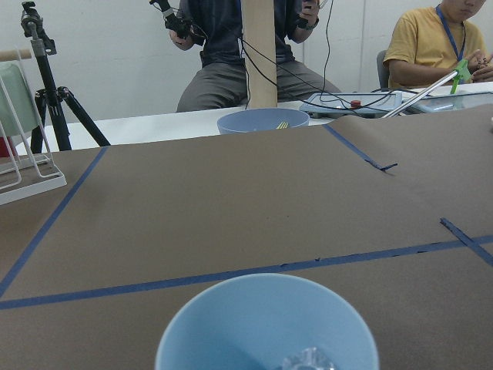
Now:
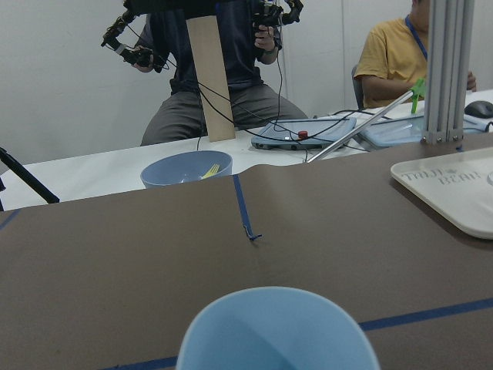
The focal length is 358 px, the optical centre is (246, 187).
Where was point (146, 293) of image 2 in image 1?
[301, 206]
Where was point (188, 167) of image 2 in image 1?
[255, 123]
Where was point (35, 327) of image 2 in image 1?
[198, 230]
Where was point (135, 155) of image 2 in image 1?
[175, 119]
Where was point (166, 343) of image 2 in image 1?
[354, 242]
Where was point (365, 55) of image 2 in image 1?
[396, 40]
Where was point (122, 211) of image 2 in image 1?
[222, 149]
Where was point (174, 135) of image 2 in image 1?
[210, 104]
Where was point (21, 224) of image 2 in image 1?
[116, 157]
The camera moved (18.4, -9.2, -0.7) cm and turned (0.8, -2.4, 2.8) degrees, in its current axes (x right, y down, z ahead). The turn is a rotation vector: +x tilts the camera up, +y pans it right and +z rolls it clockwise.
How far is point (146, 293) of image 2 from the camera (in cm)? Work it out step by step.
Match in image 1: (301, 206)
Lens distortion: small
Corrected for the turn = (301, 206) rotated by (-0.8, 2.4, -2.8) degrees = (317, 208)
Disparity in x = 317 − 146 = 171 px
Pixels from centre = 317 − 246 = 71 px
Depth = (focal length × move right − pixels from centre × move ahead) ÷ disparity = (358 × 18.4 − 71 × (-0.7)) ÷ 171 = (6587.2 − (-49.7)) ÷ 171 = 6636.9 ÷ 171 = 38.8 cm
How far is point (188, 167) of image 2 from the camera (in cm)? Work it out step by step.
Match in image 1: (255, 123)
Lens distortion: small
Corrected for the turn = (255, 123) rotated by (-0.8, 2.4, -2.8) degrees = (267, 127)
Disparity in x = 267 − 188 = 79 px
Pixels from centre = 267 − 246 = 21 px
Depth = (focal length × move right − pixels from centre × move ahead) ÷ disparity = (358 × 18.4 − 21 × (-0.7)) ÷ 79 = (6587.2 − (-14.7)) ÷ 79 = 6601.9 ÷ 79 = 83.6 cm
